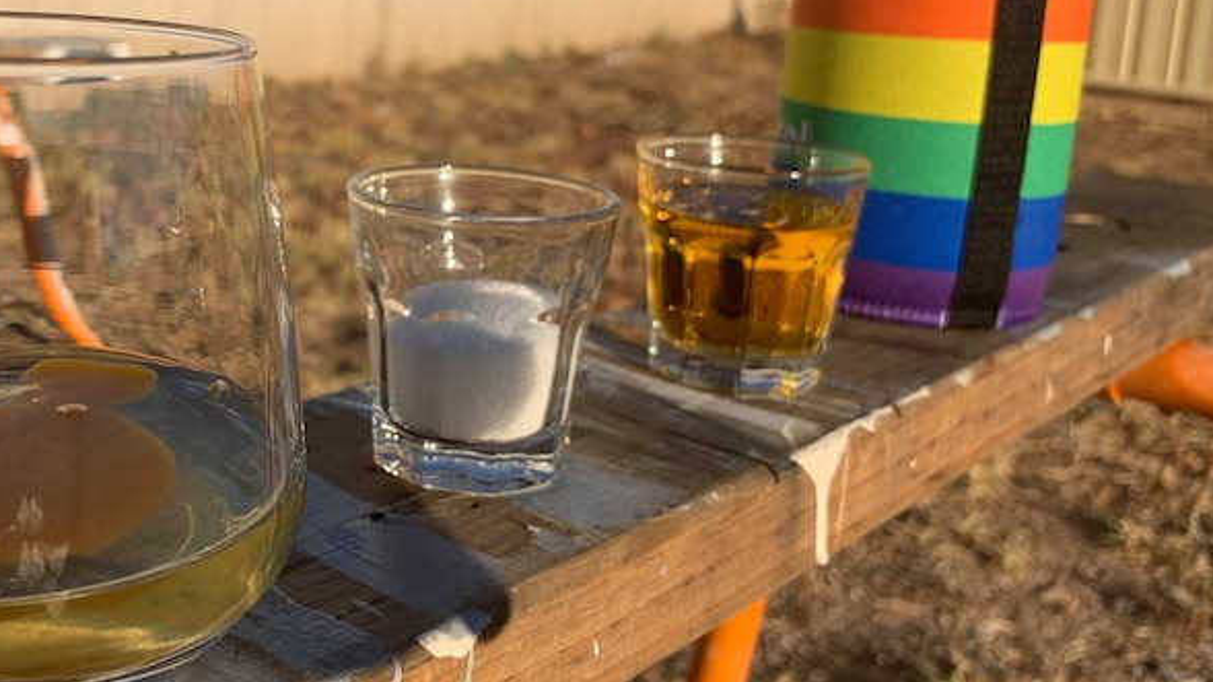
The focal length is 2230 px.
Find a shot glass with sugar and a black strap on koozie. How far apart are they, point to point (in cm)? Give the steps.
Shot glass with sugar: at (474, 318), depth ≈ 47.0 cm
Black strap on koozie: at (1006, 116), depth ≈ 56.3 cm
Gap across the image ≈ 14.8 cm
Depth gap = 56.3 - 47.0 = 9.3 cm
Total distance = sqrt(gap across the image^2 + depth gap^2) = sqrt(14.8^2 + 9.3^2) = 17.5 cm
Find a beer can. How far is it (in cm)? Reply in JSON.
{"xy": [946, 58], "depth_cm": 55.9}
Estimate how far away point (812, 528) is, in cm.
49.8
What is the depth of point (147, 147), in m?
0.348
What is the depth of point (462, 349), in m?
0.467
